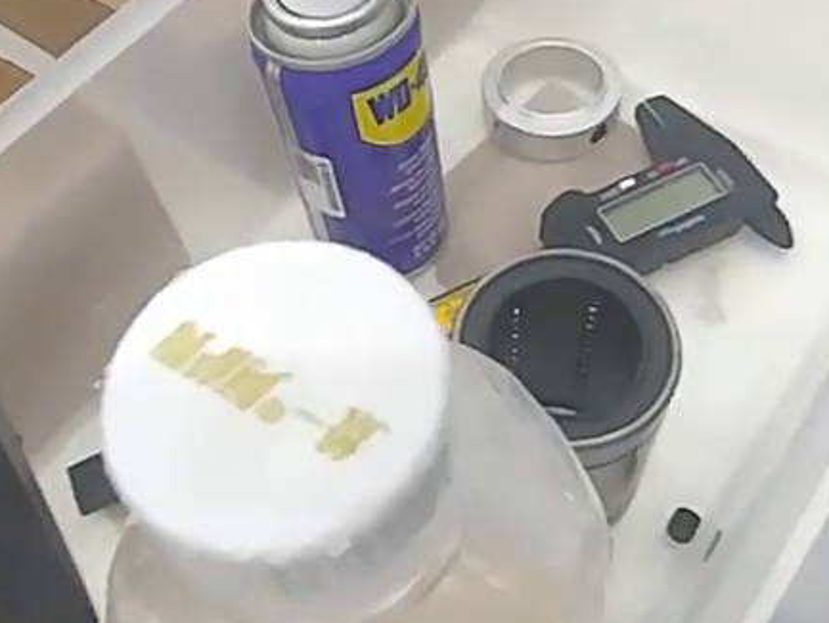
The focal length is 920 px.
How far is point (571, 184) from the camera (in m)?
0.32
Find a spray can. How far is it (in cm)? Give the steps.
Location: (339, 50)
Endpoints: (274, 105), (427, 78)
Size in the image = sqrt((427 - 274)^2 + (105 - 78)^2) = 155 px
True size ≈ 4.0 cm
Distance from the camera = focal length * true size / size in the image = 920 * 4.0 / 155 = 23.7 cm
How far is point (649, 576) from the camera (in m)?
0.25
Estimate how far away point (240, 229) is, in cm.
31.0
